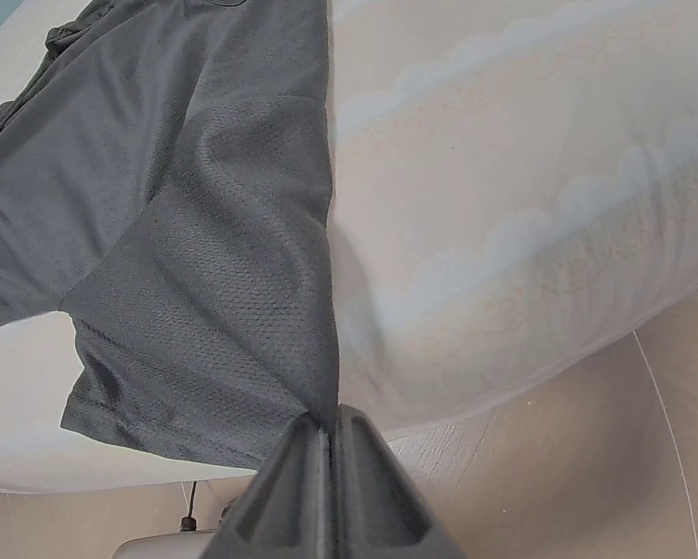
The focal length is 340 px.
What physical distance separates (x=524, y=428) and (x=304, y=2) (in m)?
0.543

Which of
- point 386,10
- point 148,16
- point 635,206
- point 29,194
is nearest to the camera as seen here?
point 635,206

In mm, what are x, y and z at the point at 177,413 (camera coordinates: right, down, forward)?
(-64, 53, 120)

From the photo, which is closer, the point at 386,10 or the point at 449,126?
the point at 449,126

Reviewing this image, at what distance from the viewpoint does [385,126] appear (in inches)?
5.17

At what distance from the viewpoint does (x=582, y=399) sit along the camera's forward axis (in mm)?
438

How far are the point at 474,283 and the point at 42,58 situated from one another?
0.574 metres

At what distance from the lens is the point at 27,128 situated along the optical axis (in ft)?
0.631

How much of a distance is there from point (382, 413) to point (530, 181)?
0.327ft

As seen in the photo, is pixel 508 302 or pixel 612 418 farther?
pixel 612 418

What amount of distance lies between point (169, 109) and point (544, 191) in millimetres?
186

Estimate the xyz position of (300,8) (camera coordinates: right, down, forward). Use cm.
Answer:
(-2.4, -14.6, 15.2)

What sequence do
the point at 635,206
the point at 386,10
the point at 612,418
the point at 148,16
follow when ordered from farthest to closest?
the point at 612,418 → the point at 148,16 → the point at 386,10 → the point at 635,206

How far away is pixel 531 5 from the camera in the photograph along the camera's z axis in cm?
12.6

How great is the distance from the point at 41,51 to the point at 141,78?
381mm

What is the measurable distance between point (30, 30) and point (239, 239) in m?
0.820

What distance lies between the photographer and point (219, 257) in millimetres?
114

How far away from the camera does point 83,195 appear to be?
0.166 meters

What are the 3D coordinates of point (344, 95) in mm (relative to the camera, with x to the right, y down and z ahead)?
(-1, -81, 140)

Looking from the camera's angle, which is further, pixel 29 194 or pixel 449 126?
pixel 29 194

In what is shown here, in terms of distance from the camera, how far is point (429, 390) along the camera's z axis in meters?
0.121

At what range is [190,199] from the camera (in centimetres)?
12.2

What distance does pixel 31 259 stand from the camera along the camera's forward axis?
0.164 meters
